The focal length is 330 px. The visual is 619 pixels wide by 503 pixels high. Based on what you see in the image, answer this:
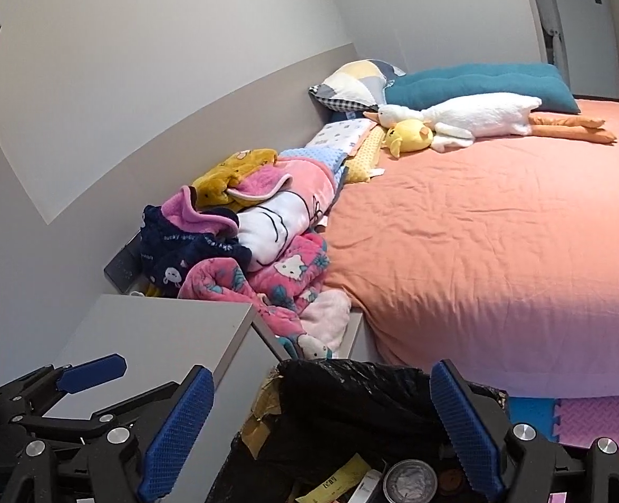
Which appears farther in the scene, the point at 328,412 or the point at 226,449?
the point at 328,412

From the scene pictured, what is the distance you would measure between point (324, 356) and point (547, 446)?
0.540 metres

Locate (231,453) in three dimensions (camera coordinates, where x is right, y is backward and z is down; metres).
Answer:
(-0.106, -0.350, 0.258)

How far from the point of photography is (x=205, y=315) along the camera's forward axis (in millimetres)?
433

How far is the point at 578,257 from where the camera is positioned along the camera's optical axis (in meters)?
0.566

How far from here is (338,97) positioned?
157.7 centimetres

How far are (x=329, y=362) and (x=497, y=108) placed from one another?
1.249m

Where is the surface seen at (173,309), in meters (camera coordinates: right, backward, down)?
(-0.218, -0.479, 0.088)

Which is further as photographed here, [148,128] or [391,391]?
[148,128]

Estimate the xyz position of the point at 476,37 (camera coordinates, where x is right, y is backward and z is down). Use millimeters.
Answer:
(1246, -1834, -1705)

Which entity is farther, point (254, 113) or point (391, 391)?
point (254, 113)

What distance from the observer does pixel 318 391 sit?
42.8cm

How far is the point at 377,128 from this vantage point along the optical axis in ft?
4.785

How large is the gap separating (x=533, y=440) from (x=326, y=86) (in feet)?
5.946

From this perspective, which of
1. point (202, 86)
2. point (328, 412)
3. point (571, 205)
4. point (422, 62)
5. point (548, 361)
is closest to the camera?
point (328, 412)

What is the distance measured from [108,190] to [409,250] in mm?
785

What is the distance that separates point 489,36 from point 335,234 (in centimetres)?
223.9

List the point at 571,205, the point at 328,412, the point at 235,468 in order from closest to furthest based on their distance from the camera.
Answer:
the point at 235,468
the point at 328,412
the point at 571,205

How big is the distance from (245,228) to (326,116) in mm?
1264

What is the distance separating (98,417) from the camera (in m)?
0.101

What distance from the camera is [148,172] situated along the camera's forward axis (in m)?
0.793

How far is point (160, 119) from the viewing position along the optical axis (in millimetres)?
819

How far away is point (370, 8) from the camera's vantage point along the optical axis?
2.023m
